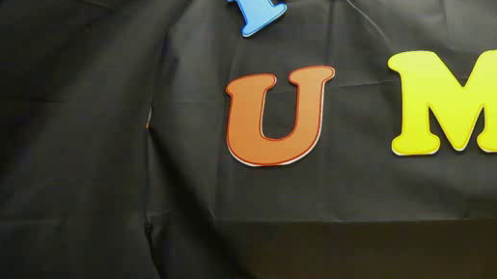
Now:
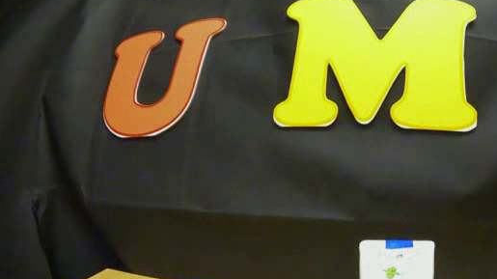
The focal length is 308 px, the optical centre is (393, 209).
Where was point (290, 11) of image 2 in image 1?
[391, 63]
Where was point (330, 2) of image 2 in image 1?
[421, 57]
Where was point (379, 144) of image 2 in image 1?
[471, 164]
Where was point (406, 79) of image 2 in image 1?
[485, 116]
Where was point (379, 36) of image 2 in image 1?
[462, 84]
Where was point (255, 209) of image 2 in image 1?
[383, 217]
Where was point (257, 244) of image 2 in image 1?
[384, 244]
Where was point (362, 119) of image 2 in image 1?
[458, 147]
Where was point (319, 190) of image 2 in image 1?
[432, 200]
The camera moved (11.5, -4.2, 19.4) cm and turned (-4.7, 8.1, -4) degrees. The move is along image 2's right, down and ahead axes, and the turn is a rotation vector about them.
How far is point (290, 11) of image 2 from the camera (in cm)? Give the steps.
Same point in image 1: (391, 63)
Lens distortion: too large to triangulate
Depth: about 43.2 cm
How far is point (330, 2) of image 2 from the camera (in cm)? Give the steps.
Same point in image 1: (421, 57)
Lens distortion: too large to triangulate
Depth: about 43.4 cm
